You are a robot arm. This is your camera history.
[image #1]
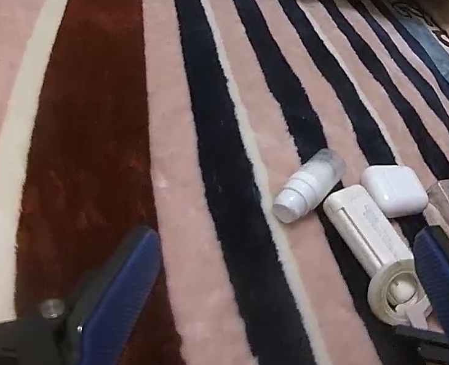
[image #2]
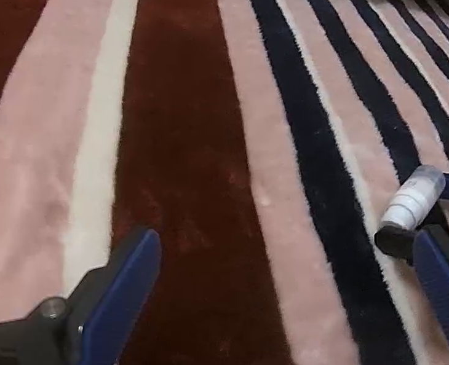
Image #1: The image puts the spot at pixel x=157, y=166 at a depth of twenty-two centimetres.
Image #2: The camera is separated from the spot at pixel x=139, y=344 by fourteen centimetres.
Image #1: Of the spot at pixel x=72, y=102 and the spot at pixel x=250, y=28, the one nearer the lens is the spot at pixel x=72, y=102.
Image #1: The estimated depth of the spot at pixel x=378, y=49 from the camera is forty-three centimetres.
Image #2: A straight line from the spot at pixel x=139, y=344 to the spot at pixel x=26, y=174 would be ten centimetres long.
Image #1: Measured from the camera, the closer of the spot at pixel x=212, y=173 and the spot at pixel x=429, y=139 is the spot at pixel x=212, y=173.
